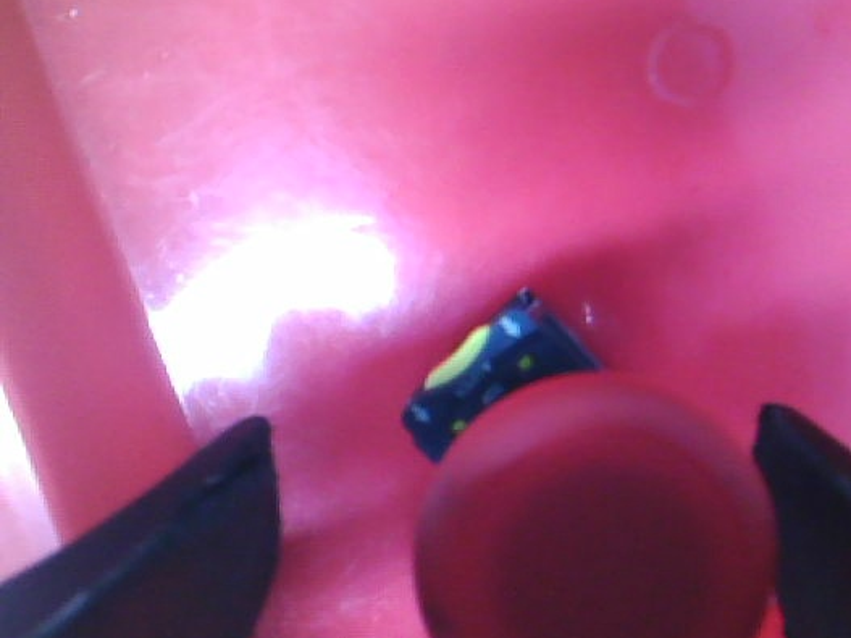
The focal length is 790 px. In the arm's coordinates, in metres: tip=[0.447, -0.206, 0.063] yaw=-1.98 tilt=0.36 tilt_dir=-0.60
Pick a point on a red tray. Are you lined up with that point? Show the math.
Red tray: pixel (485, 97)
Where the gripper would land: (531, 474)
Error right in the picture ≈ -0.005 m
Error up in the picture ≈ 0.063 m
Picture right, in the arm's axes = (cos(yaw), sin(yaw)) = (cos(-1.98), sin(-1.98)) = (-0.398, -0.917)
Picture up, in the arm's axes = (-sin(yaw), cos(yaw)) = (0.917, -0.398)
Move = error right × picture right + error up × picture up = -0.005 × (-0.398, -0.917) + 0.063 × (0.917, -0.398) = (0.060, -0.020) m
Goal = tip + move = (0.447, -0.206) + (0.060, -0.020) = (0.507, -0.226) m
Distance to move = √(0.060² + (-0.020)²) = 0.063 m
Lined up (within 0.02 m)? 0.063 ≥ 0.02, so no
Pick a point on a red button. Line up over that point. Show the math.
Red button: pixel (588, 525)
Where the gripper would land: (531, 474)
Error right in the picture ≈ 0.002 m
Error up in the picture ≈ 0.004 m
Picture right, in the arm's axes = (cos(yaw), sin(yaw)) = (cos(-1.98), sin(-1.98)) = (-0.398, -0.917)
Picture up, in the arm's axes = (-sin(yaw), cos(yaw)) = (0.917, -0.398)
Move = error right × picture right + error up × picture up = 0.002 × (-0.398, -0.917) + 0.004 × (0.917, -0.398) = (0.003, -0.003) m
Goal = tip + move = (0.447, -0.206) + (0.003, -0.003) = (0.450, -0.209) m
Distance to move = √(0.003² + (-0.003)²) = 0.004 m
Lined up before moving (within 0.02 m)? 0.004 < 0.02, so yes
